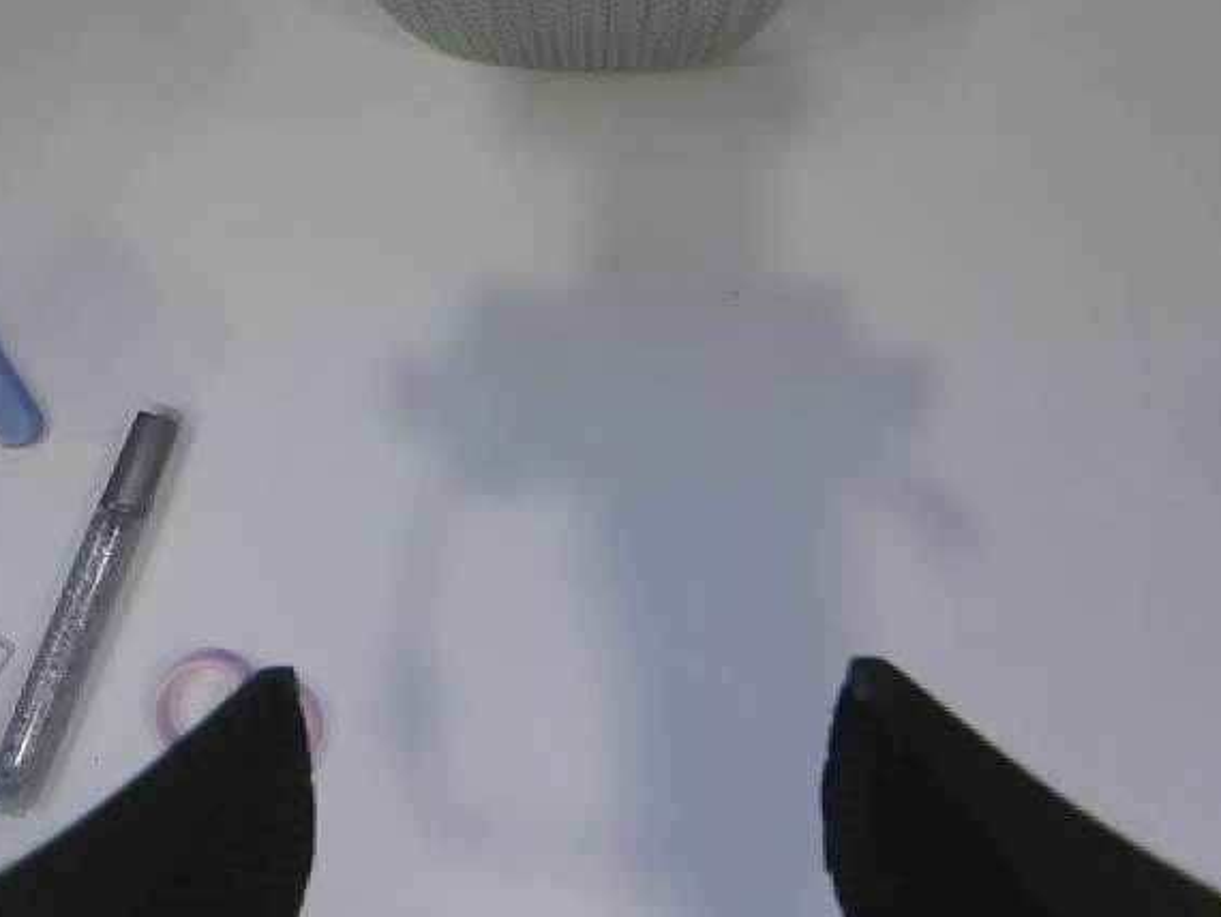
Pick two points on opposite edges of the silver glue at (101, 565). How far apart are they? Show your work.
Physical size ≈ 13.1 cm
Opposite edges: (2, 813), (163, 413)
Size in the image = √((163 - 2)² + (813 - 413)²) = 431 px
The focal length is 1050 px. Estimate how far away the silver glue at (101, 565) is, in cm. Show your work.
Depth = focal length × physical size / size in the image = 1050 × 13.1 / 431 = 31.9 cm
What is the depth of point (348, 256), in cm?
34.8
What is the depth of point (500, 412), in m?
0.34
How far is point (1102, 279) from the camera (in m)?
0.34
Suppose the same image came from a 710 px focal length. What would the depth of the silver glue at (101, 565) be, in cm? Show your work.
Depth = focal length × physical size / size in the image = 710 × 13.1 / 431 = 21.6 cm
